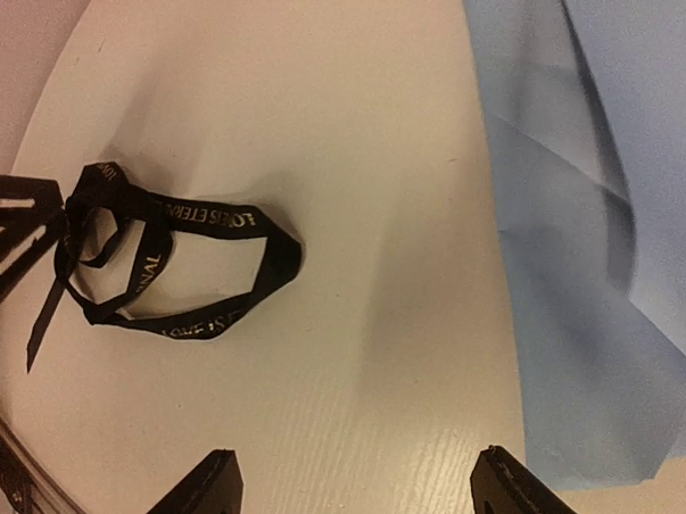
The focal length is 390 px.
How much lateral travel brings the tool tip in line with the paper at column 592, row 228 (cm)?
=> 11.6 to the right
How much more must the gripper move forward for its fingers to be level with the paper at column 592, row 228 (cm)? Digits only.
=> 10.2
